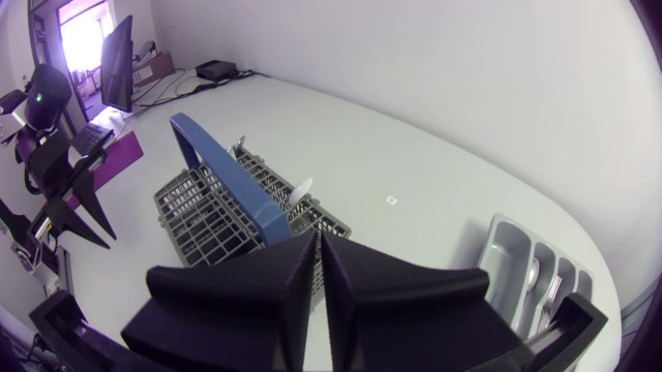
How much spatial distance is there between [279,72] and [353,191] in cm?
63.4

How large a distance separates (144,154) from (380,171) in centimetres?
63.2

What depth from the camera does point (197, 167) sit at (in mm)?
284

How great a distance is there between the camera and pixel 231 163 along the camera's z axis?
147 mm

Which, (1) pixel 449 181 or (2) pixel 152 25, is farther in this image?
(2) pixel 152 25

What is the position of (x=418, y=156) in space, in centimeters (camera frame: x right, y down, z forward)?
(21.3, -3.9, 48.5)

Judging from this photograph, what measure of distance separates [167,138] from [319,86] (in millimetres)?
515

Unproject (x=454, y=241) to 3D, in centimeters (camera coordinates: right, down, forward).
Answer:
(21.6, 10.9, 32.8)

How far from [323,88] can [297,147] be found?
0.320 meters

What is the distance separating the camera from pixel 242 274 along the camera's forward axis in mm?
49

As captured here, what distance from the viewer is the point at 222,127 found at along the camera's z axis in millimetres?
605

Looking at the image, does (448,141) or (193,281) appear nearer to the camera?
(193,281)

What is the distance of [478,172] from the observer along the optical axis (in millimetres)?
443

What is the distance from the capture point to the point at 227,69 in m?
0.911

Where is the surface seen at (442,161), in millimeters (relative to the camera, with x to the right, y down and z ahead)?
(266, -28, 471)

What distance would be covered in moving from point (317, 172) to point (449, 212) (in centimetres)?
26.3

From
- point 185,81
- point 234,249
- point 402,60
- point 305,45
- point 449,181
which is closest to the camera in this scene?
point 234,249

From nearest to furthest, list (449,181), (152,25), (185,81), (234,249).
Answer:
(234,249) → (449,181) → (185,81) → (152,25)

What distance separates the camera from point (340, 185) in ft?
1.411

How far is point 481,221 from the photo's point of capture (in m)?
0.350

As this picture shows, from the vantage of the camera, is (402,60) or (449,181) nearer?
(449,181)

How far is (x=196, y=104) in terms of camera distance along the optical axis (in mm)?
743

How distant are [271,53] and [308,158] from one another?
1.836 ft
